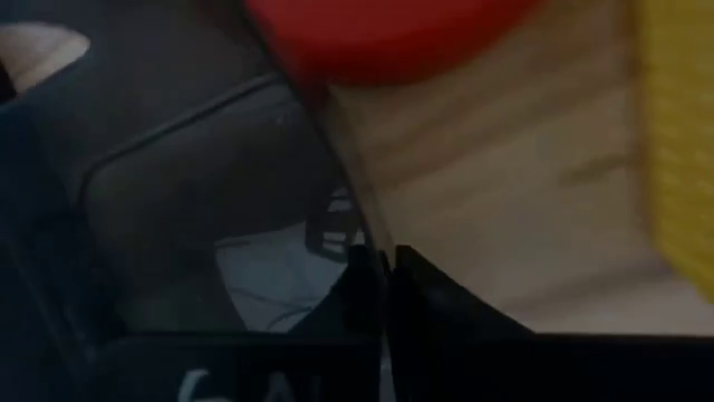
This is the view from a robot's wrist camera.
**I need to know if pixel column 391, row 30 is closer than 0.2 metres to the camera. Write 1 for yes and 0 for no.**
1

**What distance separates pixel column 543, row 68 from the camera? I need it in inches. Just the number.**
4.4

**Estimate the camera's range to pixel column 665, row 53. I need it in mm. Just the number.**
95

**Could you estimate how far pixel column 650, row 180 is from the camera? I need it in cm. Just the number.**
10.7

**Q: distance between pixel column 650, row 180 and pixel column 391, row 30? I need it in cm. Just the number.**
8.9

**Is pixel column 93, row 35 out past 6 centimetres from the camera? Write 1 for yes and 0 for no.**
1

